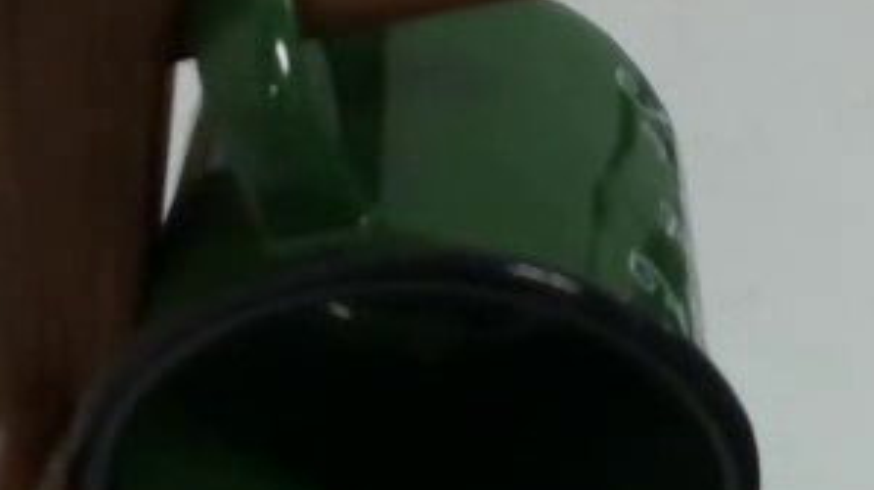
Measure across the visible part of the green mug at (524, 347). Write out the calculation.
Actual size ≈ 7.9 cm
Edge pixels: (157, 257), (736, 399)
Size in pixels = √((736 - 157)² + (399 - 257)²) = 596 px
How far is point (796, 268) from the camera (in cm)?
57.9
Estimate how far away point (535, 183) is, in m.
0.232
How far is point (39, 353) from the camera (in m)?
0.247
